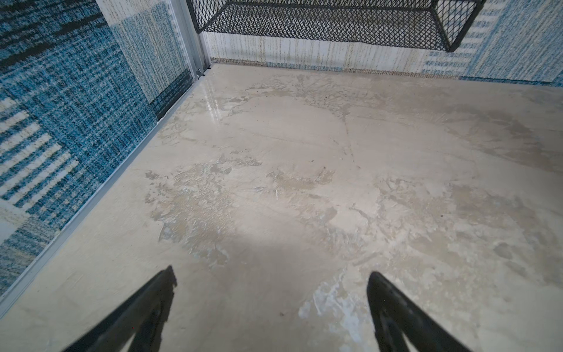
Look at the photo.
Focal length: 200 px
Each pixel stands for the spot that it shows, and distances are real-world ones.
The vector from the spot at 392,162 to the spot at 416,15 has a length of 216 millimetres.
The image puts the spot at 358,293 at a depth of 148 millimetres.
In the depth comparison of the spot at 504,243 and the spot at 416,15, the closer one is the spot at 504,243.
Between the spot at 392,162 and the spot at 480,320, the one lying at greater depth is the spot at 392,162.
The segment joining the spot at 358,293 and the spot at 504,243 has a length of 135 millimetres.
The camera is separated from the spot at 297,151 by 241 millimetres.
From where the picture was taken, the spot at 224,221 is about 189 millimetres away.
